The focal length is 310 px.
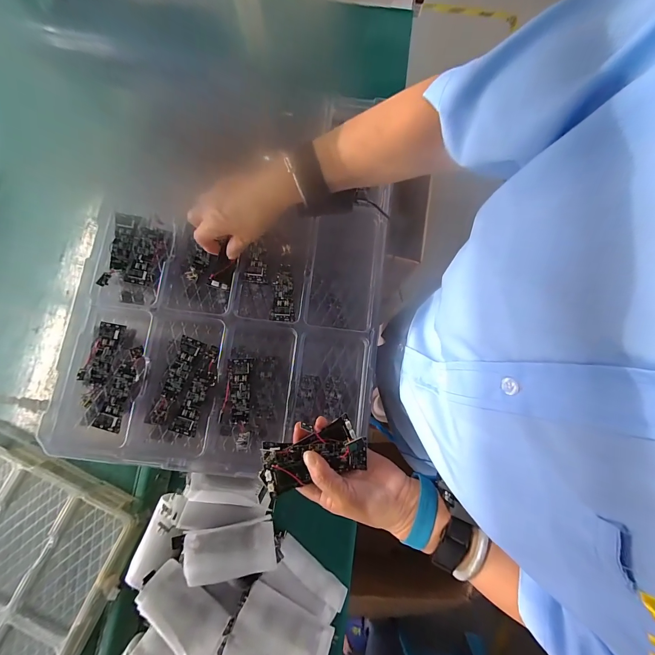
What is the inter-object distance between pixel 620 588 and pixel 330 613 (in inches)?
15.94

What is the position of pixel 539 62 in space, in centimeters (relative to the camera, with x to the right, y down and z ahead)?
(13.8, -17.3, 20.5)

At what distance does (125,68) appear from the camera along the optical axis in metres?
0.611

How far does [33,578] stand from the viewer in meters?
0.459

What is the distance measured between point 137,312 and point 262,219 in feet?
0.751

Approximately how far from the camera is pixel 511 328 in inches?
7.76

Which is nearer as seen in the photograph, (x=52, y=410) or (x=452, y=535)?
(x=452, y=535)

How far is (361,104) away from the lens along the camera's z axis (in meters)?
0.490

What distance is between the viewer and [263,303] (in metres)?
0.440

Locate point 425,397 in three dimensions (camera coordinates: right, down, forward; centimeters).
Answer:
(9.2, 6.6, 29.7)

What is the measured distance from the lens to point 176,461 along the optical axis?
39.7cm

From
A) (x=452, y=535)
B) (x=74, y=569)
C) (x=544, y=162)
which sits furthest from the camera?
(x=74, y=569)

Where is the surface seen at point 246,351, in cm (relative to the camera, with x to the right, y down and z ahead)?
(-11.2, 3.4, 43.4)

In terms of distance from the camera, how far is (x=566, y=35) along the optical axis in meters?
0.196

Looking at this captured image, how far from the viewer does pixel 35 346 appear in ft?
1.791

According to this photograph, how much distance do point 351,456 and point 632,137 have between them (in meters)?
0.321

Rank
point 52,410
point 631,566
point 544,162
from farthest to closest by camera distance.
point 52,410 → point 544,162 → point 631,566

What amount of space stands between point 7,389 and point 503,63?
2.610ft

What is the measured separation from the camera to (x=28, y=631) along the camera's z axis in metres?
0.444

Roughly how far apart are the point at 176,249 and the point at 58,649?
581 mm

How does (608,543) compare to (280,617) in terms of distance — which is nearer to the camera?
(608,543)

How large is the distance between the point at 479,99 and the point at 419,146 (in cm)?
6.8

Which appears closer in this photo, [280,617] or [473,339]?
[473,339]
